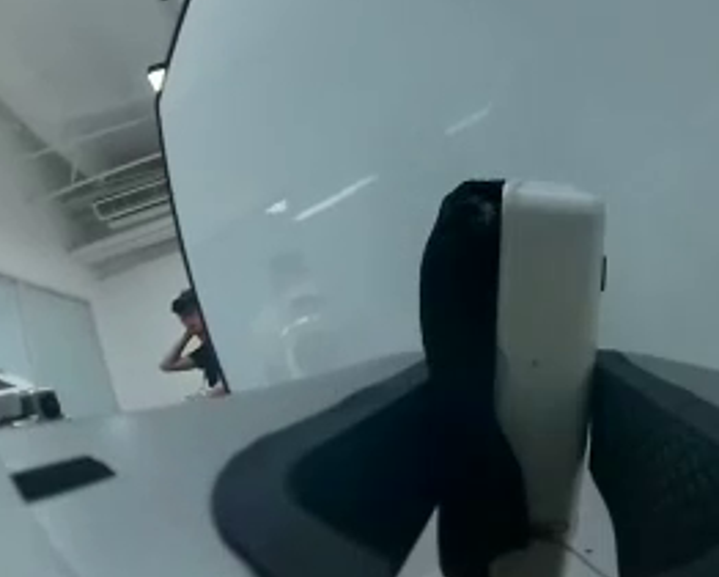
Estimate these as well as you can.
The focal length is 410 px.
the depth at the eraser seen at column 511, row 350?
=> 89 mm
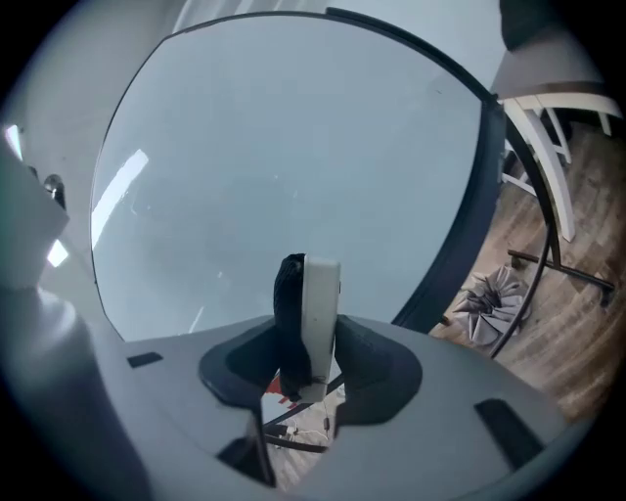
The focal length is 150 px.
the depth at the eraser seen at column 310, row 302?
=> 86 mm
